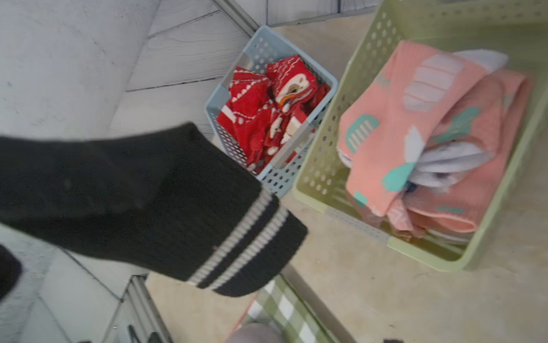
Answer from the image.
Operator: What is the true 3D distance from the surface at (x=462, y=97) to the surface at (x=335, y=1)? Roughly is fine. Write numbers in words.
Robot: three hundred sixty-six millimetres
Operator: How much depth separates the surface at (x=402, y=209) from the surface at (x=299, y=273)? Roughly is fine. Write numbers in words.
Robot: one hundred thirty millimetres
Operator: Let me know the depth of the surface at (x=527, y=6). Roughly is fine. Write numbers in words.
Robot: three hundred fifty-six millimetres
